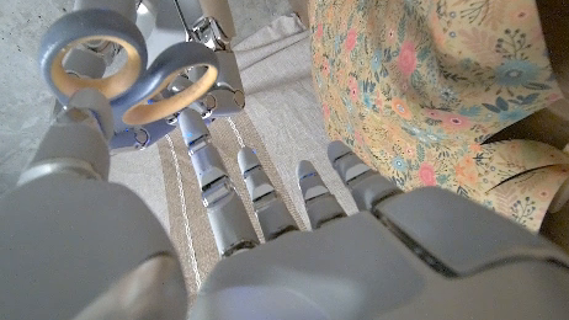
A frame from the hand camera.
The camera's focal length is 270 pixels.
lens-to-surface at (59, 0) distance - 70.1 centimetres
farther target (the surface at (440, 211), the surface at (341, 41)) - the surface at (341, 41)
the surface at (338, 8)-the surface at (42, 111) closer to camera - the surface at (338, 8)
lens-to-surface at (546, 169) distance - 20.3 centimetres
the surface at (276, 111) z distance from camera - 76.8 centimetres
real distance the surface at (338, 8) to the surface at (276, 111) - 41.7 centimetres
